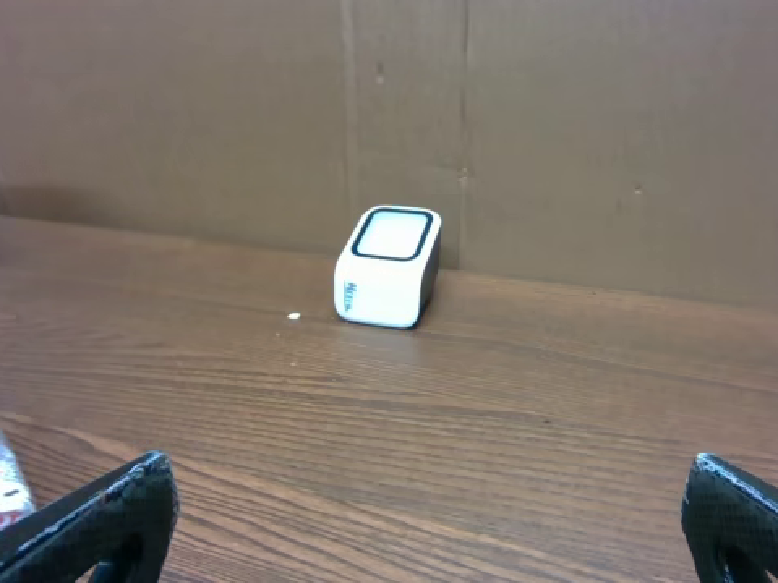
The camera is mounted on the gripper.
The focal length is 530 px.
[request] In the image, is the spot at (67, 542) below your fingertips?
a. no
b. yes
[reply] b
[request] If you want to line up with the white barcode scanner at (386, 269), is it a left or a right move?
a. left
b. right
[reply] a
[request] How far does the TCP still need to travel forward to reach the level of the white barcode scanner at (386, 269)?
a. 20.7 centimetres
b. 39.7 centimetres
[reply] b
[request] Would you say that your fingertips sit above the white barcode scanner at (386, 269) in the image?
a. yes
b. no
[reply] b
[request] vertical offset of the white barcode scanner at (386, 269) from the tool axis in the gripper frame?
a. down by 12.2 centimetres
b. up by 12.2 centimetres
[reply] a
